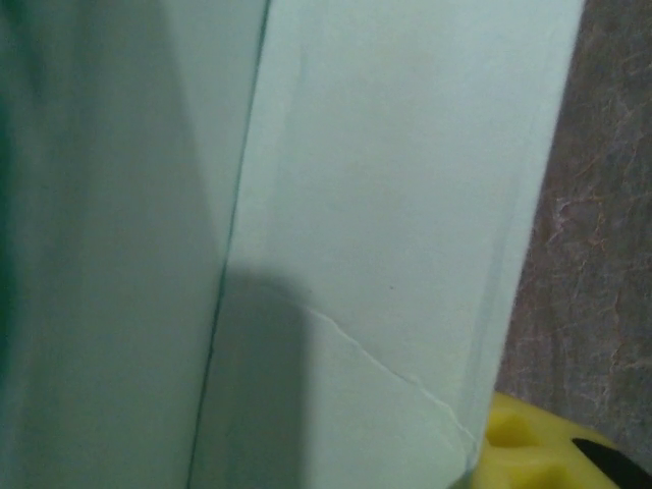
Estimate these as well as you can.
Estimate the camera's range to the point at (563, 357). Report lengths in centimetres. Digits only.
23.5

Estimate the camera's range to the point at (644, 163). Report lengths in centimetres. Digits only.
24.0

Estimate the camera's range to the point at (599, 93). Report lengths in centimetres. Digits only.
28.6

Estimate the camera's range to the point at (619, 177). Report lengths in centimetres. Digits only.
24.9

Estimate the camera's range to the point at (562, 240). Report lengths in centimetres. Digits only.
26.5

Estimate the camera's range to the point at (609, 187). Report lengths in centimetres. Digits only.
25.2

